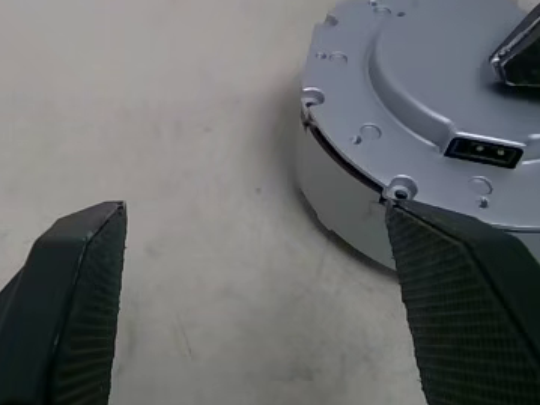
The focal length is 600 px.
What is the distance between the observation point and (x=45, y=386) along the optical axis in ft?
0.194

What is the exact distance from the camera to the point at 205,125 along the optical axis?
7.84 inches

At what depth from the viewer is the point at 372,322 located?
0.508ft

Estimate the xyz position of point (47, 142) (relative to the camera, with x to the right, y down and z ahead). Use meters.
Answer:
(-0.073, -0.020, 0.191)

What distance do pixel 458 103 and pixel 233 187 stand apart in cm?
6.9

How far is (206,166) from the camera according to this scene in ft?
0.615

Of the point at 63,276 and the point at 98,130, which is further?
the point at 98,130

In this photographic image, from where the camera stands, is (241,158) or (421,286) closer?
(421,286)

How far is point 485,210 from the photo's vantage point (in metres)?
0.137

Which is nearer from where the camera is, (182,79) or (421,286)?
(421,286)

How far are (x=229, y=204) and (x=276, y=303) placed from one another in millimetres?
35

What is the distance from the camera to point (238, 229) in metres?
0.172

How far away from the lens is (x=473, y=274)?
0.249 feet

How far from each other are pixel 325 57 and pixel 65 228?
0.102m

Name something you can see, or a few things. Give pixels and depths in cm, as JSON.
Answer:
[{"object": "round motor housing", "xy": [348, 207], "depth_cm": 15.0}]

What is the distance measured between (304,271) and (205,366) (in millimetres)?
37

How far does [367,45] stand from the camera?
0.163m

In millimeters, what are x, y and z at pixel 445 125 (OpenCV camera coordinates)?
(39, -17, 140)
